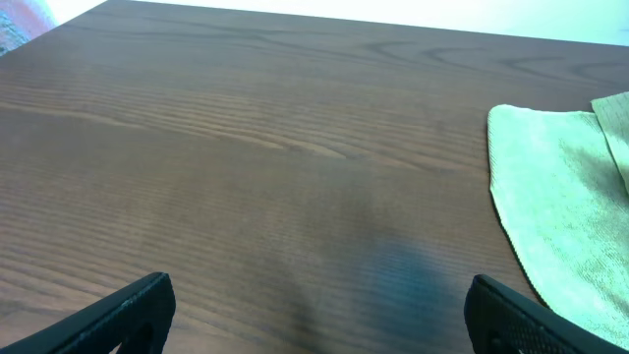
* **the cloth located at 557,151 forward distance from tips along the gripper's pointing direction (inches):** 9.3
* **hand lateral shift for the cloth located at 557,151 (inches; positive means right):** 9.8
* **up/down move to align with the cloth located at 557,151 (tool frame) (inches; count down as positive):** 1.9
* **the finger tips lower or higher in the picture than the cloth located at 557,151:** lower
